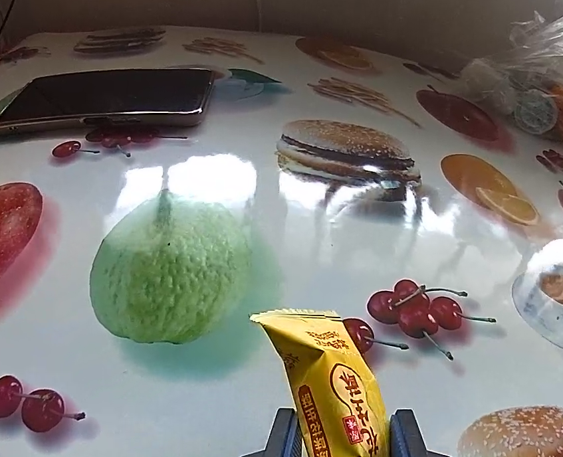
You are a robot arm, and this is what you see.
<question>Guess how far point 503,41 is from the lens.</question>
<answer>413 millimetres</answer>
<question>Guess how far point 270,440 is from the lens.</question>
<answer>93 millimetres</answer>
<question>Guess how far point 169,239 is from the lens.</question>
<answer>190 millimetres</answer>
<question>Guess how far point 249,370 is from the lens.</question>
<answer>149 millimetres</answer>
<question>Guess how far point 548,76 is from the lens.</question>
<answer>324 millimetres</answer>
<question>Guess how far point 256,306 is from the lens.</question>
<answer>170 millimetres</answer>
